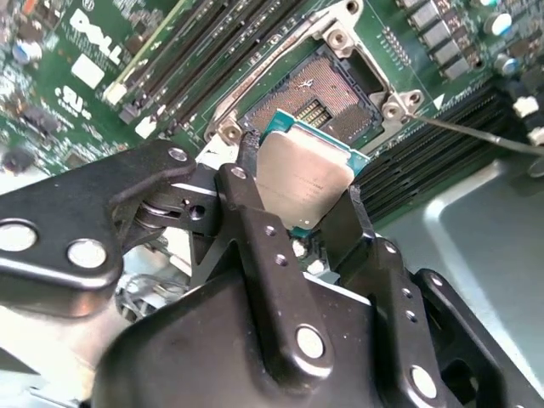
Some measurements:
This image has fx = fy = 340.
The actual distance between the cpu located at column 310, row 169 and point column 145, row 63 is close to 94 millimetres.
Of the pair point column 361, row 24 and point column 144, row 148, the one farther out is point column 361, row 24.
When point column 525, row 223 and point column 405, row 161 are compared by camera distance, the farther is point column 405, row 161.
